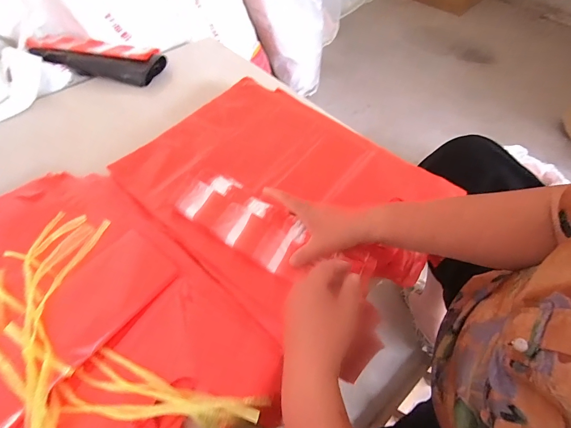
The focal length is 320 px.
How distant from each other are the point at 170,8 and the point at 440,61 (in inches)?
59.67

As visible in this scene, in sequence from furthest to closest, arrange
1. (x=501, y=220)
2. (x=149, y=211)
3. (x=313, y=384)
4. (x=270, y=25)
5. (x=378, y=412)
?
(x=270, y=25)
(x=378, y=412)
(x=149, y=211)
(x=501, y=220)
(x=313, y=384)

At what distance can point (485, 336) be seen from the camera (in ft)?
1.064

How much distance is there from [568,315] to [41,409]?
0.495 metres

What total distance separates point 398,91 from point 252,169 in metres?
1.468

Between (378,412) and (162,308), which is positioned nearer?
(162,308)

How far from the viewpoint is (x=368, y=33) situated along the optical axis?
1841 mm

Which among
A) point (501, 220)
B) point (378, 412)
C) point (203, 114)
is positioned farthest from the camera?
point (378, 412)

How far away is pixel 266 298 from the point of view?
446 mm

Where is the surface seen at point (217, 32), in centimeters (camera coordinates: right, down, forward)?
(-22.7, -60.4, 107.7)

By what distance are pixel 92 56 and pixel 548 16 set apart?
242.0 centimetres

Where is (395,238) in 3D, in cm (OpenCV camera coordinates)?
(14.5, 3.3, 42.6)

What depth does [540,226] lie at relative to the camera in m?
0.362

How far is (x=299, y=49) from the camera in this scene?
1351 millimetres

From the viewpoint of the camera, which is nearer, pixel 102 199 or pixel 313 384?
pixel 313 384

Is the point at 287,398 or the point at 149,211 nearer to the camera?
the point at 287,398

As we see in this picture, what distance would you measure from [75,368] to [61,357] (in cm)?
2.2

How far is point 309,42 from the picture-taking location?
53.14 inches

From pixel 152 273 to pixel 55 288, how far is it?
12.9cm

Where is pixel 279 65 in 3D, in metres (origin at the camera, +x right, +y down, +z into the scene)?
(-0.026, -0.638, 1.392)

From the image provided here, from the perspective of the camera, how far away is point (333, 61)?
1718mm

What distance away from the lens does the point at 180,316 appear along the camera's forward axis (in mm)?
436

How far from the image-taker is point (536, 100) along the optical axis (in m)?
1.706
